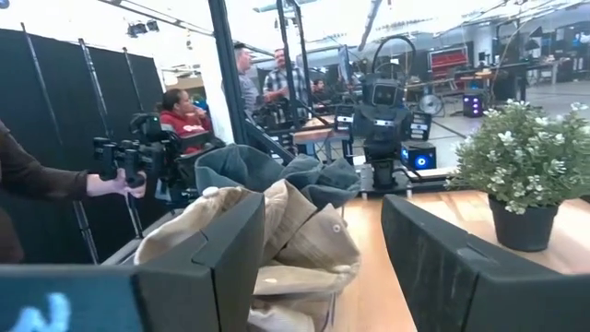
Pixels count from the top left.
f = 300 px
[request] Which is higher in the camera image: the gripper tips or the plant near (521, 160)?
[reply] The plant near (521, 160)
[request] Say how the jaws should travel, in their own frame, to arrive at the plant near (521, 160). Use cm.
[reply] Right by 30.3 cm; down by 8.0 cm; forward by 29.0 cm
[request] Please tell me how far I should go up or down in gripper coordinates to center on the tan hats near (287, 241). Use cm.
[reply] Down by 13.9 cm
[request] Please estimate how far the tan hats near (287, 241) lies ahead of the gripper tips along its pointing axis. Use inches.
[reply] 7.4 in
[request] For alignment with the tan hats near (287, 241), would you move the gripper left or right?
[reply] Left
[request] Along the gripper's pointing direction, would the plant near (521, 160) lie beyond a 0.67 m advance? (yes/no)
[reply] No
